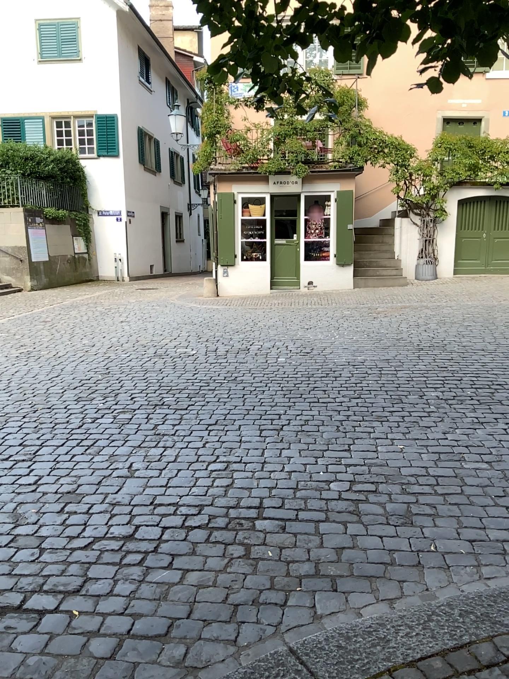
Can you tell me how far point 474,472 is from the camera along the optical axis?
365 centimetres

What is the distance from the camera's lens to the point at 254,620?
7.59 ft

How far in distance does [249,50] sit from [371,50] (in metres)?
0.62

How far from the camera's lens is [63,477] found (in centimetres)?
374

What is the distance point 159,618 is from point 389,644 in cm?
94

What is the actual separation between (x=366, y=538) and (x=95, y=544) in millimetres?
1406

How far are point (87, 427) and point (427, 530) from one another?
2880 mm

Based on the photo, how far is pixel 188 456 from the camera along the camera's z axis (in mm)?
4035

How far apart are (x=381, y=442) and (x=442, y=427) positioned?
1.96 feet

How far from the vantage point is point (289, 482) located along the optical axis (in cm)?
359

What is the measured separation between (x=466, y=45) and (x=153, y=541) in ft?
9.53

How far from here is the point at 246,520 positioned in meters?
3.15

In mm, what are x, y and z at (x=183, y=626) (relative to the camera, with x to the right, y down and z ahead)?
(-296, 1175, 2295)

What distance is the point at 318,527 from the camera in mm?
3061

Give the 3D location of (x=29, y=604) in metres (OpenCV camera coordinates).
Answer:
(-0.99, 1.16, 2.45)

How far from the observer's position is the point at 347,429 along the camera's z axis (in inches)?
175

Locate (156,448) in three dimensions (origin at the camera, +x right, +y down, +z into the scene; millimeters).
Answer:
(-739, 825, 4195)

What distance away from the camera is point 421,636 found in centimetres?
207
